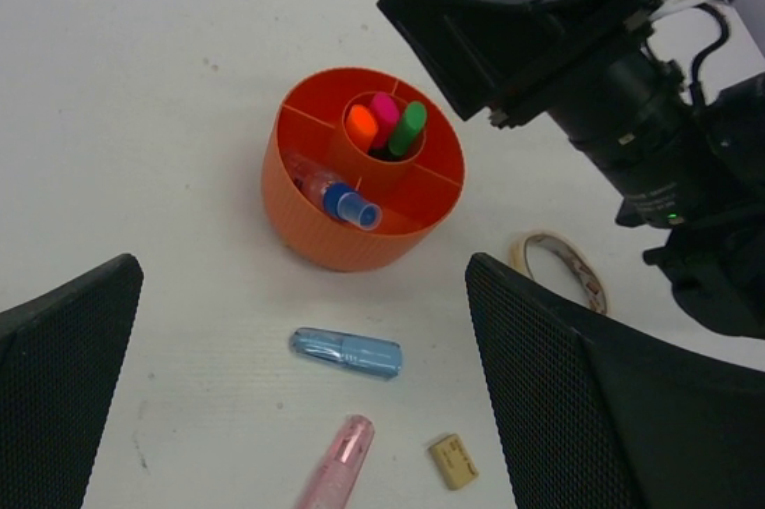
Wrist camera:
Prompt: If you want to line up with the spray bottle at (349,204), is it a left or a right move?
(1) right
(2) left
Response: (1) right

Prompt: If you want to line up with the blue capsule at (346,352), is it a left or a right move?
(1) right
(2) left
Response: (1) right

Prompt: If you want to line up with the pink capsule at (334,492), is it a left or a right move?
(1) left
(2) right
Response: (2) right

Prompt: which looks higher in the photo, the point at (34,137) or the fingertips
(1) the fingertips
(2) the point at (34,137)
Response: (2) the point at (34,137)

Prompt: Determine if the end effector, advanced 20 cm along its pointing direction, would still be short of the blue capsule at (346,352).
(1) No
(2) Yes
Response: (1) No

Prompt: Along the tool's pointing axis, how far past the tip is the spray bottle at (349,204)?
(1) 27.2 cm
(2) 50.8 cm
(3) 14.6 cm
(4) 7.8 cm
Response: (3) 14.6 cm

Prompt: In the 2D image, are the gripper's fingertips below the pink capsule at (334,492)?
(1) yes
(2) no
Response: (2) no

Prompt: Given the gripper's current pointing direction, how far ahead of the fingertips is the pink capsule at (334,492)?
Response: 1.6 cm

